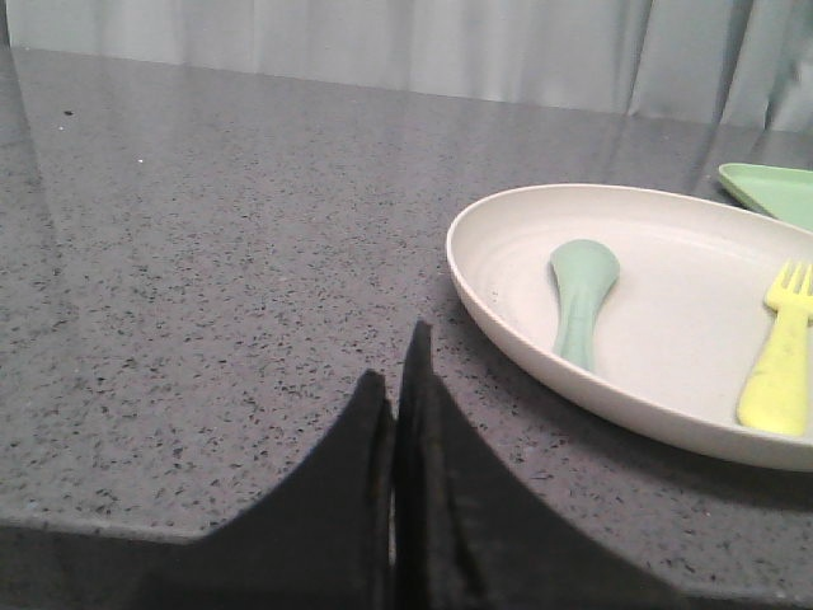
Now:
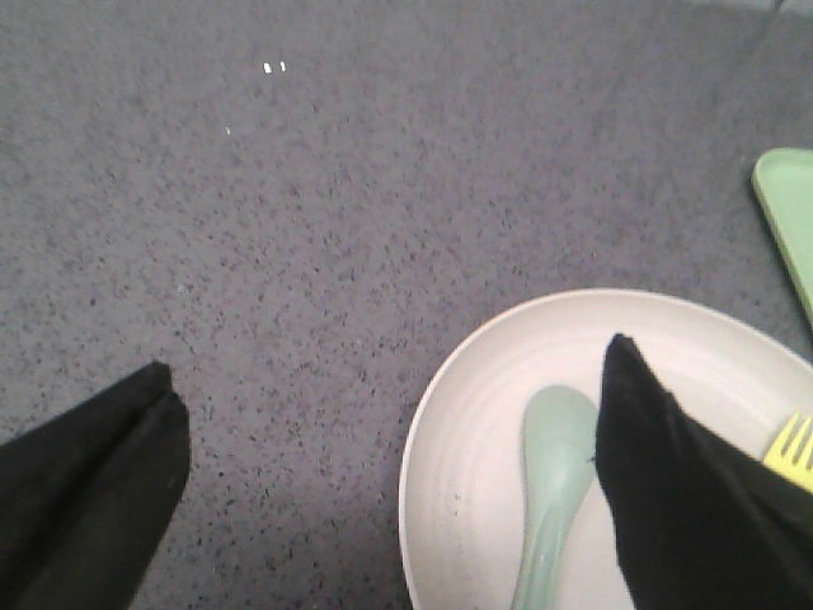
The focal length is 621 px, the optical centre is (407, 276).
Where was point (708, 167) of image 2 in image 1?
[681, 178]
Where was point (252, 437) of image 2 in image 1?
[311, 261]
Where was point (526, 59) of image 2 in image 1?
[523, 134]
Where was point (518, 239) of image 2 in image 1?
hidden
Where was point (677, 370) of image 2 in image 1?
[678, 243]
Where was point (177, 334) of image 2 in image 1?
[247, 215]
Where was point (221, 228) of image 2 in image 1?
[283, 178]
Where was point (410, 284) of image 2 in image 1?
[442, 208]
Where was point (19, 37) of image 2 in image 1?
[126, 104]
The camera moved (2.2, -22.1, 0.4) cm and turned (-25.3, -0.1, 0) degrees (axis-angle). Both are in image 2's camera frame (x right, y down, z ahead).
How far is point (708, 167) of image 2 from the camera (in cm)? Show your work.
Same point in image 1: (681, 178)
Lens distortion: small
Without the rotation = (681, 178) rotated by (25.3, 0.1, 0) degrees = (736, -147)
Disparity in y = -147 - 167 = -314 px
Pixels from centre = -147 - 276 = -423 px
Depth = (focal length * move down - pixels from centre * move ahead) / disparity = (621 * (-22.1) - (-423) * 0.4) / (-314) = (-13724.1 - (-169.2)) / (-314) = -13554.9 / (-314) = 43.2 cm
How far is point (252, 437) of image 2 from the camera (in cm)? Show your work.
Same point in image 1: (311, 261)
Lens distortion: small
Without the rotation = (311, 261) rotated by (25.3, 0.1, 0) degrees = (301, -36)
Disparity in y = -36 - 437 = -473 px
Pixels from centre = -36 - 276 = -312 px
Depth = (focal length * move down - pixels from centre * move ahead) / disparity = (621 * (-22.1) - (-312) * 0.4) / (-473) = (-13724.1 - (-124.8)) / (-473) = -13599.3 / (-473) = 28.8 cm
